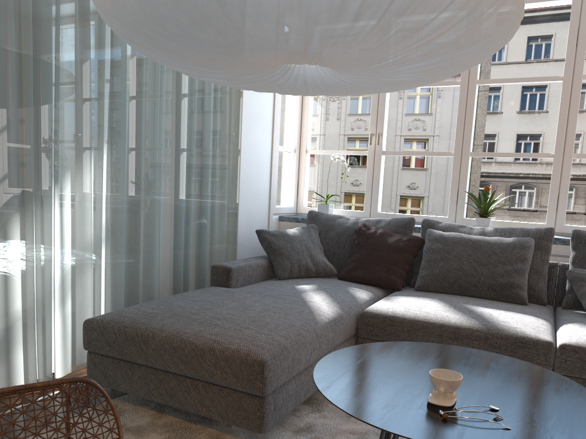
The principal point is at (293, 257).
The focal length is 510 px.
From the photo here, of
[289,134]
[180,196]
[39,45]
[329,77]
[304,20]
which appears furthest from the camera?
[289,134]

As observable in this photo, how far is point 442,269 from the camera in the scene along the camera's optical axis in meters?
3.15

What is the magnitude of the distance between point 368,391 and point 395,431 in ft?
0.78

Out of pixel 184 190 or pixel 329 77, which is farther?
pixel 184 190

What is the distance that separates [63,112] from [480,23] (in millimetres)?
1807

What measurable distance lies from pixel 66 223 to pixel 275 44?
4.70 feet

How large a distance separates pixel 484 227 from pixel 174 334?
97.6 inches

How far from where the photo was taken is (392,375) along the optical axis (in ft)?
5.21

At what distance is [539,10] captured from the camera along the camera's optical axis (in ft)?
168

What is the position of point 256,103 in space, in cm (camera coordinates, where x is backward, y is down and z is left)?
(-377, -115, 27)

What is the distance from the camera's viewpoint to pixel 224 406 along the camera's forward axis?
199 centimetres

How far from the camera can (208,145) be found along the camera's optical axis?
3.30 meters

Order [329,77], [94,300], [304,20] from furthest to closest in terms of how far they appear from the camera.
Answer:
1. [94,300]
2. [329,77]
3. [304,20]

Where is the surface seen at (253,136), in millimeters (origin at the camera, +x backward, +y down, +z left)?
(-3780, -906, 293)

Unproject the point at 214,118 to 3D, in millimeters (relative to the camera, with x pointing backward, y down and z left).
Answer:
(-3326, -914, 517)

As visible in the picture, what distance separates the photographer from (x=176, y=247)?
10.2 feet

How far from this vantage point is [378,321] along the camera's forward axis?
2.68 meters

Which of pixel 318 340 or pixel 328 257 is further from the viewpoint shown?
pixel 328 257

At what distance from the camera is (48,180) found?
2.28m

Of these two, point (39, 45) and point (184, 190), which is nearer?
point (39, 45)

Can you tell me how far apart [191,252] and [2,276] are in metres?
1.27

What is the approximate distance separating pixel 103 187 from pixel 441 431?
204cm

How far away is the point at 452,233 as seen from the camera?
3.27 meters
